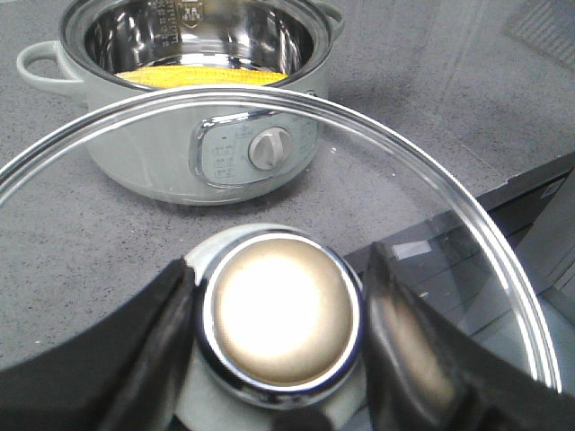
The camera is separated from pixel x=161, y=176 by 372 mm.
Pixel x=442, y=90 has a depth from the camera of 613 mm.
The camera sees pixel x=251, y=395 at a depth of 99 mm.
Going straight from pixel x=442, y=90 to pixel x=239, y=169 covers 375 mm.
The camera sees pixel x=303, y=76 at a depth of 358 mm.
